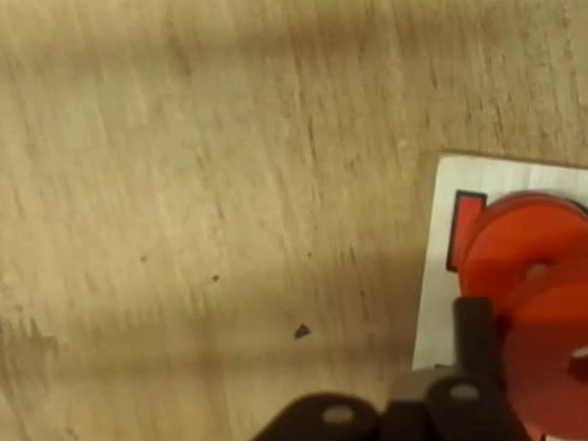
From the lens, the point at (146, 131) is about 236 mm away.
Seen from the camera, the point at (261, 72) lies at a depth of 229 mm.
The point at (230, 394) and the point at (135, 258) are 46 mm apart.
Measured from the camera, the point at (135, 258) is 242 mm away.
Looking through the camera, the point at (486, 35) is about 218 mm away.
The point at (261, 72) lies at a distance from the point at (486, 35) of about 60 mm.
